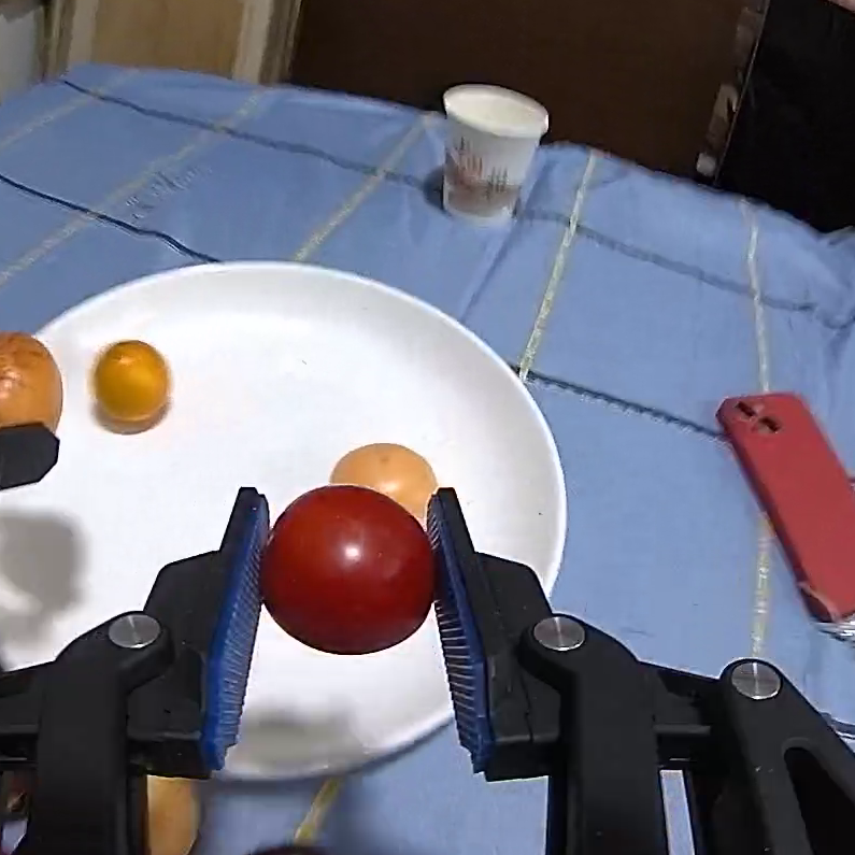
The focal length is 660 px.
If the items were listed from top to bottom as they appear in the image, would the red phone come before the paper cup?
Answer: No
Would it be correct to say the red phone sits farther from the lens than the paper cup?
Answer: No
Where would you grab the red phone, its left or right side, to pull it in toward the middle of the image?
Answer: Left
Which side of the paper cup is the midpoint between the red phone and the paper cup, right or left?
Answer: Right
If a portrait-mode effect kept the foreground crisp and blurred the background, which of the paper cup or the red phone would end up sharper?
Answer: The red phone
